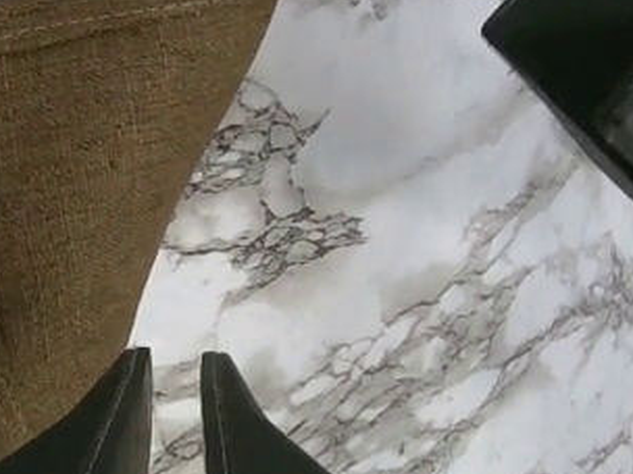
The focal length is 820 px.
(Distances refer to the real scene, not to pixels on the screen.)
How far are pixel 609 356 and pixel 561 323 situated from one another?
0.100m

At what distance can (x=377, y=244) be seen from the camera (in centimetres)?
32.3

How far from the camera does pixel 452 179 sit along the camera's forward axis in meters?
0.354

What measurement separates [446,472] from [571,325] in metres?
0.130

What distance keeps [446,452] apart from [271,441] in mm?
338

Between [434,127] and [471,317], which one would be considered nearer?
[434,127]

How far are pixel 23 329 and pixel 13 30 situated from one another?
0.060m

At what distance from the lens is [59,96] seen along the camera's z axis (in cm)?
15.7

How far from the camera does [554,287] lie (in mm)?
466

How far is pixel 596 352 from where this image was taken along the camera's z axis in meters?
0.547

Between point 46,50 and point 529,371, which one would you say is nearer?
point 46,50

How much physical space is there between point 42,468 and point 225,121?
6.67 inches

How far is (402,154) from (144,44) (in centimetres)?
17.4

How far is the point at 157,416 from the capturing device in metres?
0.253

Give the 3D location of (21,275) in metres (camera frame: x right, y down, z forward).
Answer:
(-0.060, 0.008, 0.160)

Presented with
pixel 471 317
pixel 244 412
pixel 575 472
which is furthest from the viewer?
pixel 575 472

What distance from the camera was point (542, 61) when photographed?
14.9cm

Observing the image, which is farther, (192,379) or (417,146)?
(417,146)

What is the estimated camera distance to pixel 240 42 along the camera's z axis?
0.563ft

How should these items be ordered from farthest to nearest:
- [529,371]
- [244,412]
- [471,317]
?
[529,371] > [471,317] > [244,412]

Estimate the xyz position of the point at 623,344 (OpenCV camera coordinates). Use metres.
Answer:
(0.207, 0.074, 0.582)

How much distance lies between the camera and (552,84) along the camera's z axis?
15.2 centimetres

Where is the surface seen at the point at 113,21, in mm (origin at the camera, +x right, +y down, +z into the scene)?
(-40, -42, 157)
